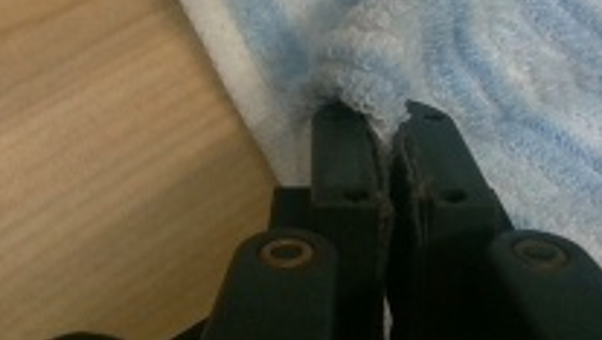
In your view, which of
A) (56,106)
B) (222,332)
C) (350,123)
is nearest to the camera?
(222,332)

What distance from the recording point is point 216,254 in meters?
0.115

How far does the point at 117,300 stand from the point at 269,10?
0.061 meters

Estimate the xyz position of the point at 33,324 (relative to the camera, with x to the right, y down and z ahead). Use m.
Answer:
(-0.046, 0.026, 0.110)

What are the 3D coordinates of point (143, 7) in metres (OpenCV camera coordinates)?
(-0.030, -0.032, 0.121)

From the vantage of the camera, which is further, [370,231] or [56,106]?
[56,106]

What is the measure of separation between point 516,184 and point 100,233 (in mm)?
72

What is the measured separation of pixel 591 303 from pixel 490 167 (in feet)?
0.142

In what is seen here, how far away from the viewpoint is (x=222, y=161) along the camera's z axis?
117 millimetres

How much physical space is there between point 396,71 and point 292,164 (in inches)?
0.91

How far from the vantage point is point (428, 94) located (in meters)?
0.106

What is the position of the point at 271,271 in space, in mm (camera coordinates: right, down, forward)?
(-3, 11, 70)

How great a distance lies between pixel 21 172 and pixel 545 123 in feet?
0.306

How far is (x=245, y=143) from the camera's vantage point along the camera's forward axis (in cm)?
11.8

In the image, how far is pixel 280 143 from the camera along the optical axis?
0.113 meters

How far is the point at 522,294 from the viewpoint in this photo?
0.066 meters

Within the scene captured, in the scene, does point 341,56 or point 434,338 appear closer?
point 434,338

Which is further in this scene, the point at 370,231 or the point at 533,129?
the point at 533,129

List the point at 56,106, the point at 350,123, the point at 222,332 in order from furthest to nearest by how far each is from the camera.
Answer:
the point at 56,106 > the point at 350,123 > the point at 222,332

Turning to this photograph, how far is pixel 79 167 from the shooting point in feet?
0.379

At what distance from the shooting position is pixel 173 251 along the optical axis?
0.374 feet

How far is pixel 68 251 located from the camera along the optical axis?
113 mm

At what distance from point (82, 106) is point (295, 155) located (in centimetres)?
4.2
